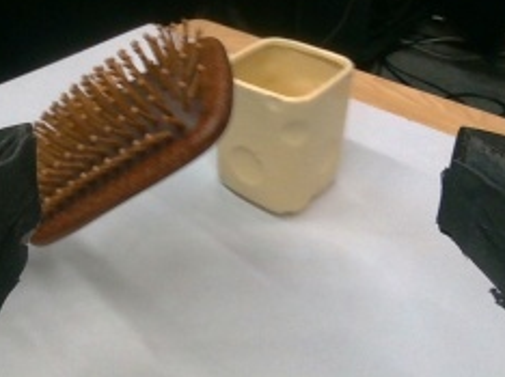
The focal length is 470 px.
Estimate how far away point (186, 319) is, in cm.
29.6
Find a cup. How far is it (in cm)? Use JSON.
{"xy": [279, 145], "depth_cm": 32.0}
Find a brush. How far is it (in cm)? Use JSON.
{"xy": [152, 115], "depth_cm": 19.3}
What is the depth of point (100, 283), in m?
0.32
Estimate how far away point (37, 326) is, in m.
0.30
